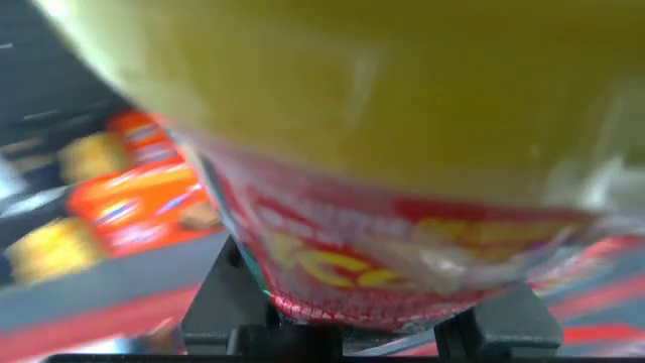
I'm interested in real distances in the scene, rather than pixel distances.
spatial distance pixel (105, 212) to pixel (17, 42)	10 inches
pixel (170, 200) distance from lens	15 inches
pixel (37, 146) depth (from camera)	19 inches
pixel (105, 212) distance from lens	15 inches
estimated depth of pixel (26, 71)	18 inches
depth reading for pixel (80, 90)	19 inches
